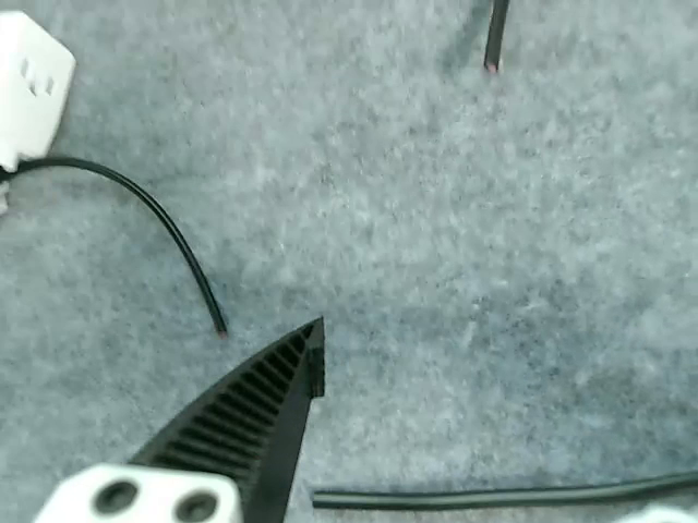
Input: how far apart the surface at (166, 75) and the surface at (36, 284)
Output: ~0.10 m
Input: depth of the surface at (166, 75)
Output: ~0.20 m
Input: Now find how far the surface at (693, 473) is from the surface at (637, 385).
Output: ~0.03 m
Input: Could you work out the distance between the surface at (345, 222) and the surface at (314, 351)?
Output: ~0.06 m
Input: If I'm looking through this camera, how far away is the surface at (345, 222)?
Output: ~0.17 m
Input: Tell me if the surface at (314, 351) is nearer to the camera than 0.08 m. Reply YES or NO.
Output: NO
